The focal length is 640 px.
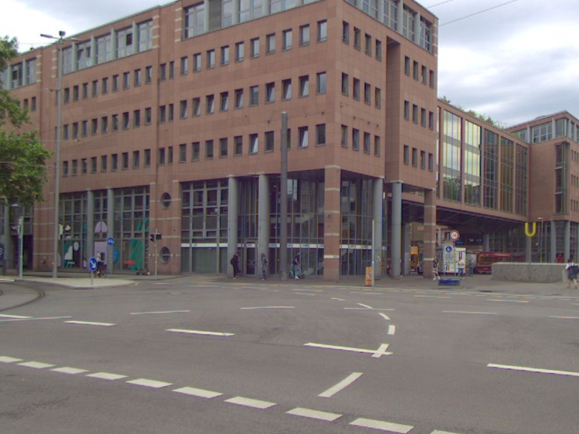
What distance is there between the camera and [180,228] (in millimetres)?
48272

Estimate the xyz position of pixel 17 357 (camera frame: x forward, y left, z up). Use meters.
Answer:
(8.07, 3.49, -1.73)

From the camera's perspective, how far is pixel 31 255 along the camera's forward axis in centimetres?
5976

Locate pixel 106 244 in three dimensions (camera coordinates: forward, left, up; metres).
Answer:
(52.95, 15.28, -2.24)

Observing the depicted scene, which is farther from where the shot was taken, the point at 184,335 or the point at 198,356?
the point at 184,335

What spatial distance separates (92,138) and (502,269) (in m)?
35.7

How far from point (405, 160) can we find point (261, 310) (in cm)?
3493

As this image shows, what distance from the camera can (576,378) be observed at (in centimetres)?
784

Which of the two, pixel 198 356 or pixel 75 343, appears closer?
pixel 198 356

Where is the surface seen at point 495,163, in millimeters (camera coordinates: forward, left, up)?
(79007, -25371, 6223)

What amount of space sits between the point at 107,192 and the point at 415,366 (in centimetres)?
4815

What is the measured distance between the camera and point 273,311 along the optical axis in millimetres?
14418

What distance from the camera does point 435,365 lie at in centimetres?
833

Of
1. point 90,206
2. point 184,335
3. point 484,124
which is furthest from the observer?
point 484,124

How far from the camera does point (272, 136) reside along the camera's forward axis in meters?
42.6

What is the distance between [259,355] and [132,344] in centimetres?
207

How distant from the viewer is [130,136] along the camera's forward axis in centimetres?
5154

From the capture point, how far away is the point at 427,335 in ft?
37.0

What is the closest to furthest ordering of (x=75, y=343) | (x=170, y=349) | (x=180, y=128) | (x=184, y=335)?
(x=170, y=349), (x=75, y=343), (x=184, y=335), (x=180, y=128)

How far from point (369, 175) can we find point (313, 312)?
3087 cm

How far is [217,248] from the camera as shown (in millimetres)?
45769

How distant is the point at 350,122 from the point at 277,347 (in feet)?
109

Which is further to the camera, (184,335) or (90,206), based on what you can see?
(90,206)
